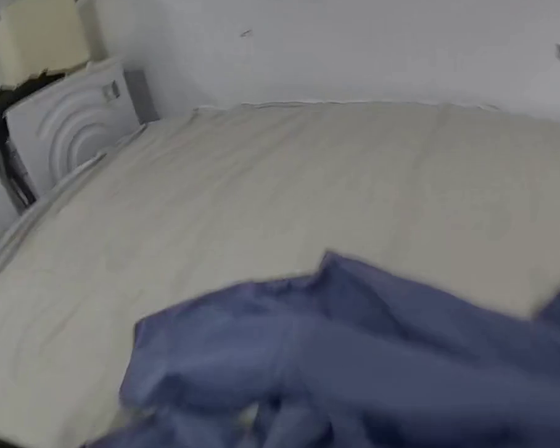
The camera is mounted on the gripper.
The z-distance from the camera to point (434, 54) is 871 millimetres.
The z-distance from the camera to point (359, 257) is 358 millimetres.
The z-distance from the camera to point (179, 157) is 833 millimetres.
